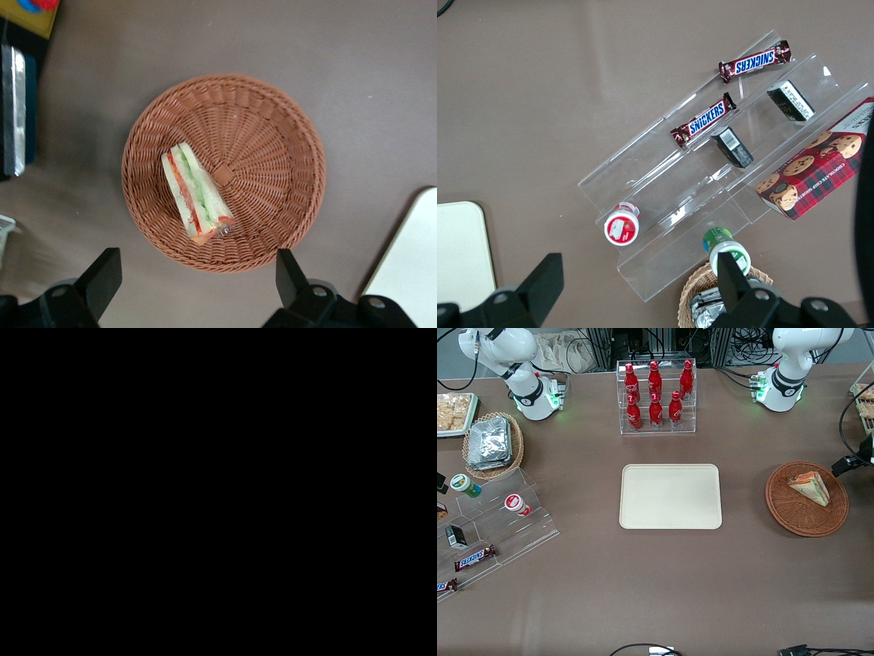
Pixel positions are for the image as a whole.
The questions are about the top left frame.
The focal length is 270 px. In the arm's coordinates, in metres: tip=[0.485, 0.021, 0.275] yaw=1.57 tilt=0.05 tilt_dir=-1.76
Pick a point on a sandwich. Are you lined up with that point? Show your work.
Sandwich: at (195, 195)
Spot straight below the gripper: (219, 175)
Offset right in the image ≈ -0.029 m
Offset up in the image ≈ -0.012 m
Image right, in the arm's axes = (cos(yaw), sin(yaw)) = (cos(1.57), sin(1.57)) = (0.001, 1.000)
Image up, in the arm's axes = (-sin(yaw), cos(yaw)) = (-1.000, 0.001)
Move = offset right * image right + offset up * image up = -0.029 * (0.001, 1.000) + (-0.012) * (-1.000, 0.001) = (0.012, -0.029) m
Target = tip + move = (0.485, 0.021) + (0.012, -0.029) = (0.497, -0.008) m
Length of the move = sqrt(0.012^2 + (-0.029)^2) = 0.031 m
Lined up (within 0.02 m)? 0.031 >= 0.02, so no
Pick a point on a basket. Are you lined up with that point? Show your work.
Basket: at (273, 123)
Spot straight below the gripper: (219, 175)
Offset right in the image ≈ 0.082 m
Offset up in the image ≈ 0.080 m
Image right, in the arm's axes = (cos(yaw), sin(yaw)) = (cos(1.57), sin(1.57)) = (0.001, 1.000)
Image up, in the arm's axes = (-sin(yaw), cos(yaw)) = (-1.000, 0.001)
Move = offset right * image right + offset up * image up = 0.082 * (0.001, 1.000) + 0.080 * (-1.000, 0.001) = (-0.080, 0.082) m
Target = tip + move = (0.485, 0.021) + (-0.080, 0.082) = (0.405, 0.103) m
Length of the move = sqrt((-0.080)^2 + 0.082^2) = 0.115 m
Lined up (within 0.02 m)? 0.115 >= 0.02, so no
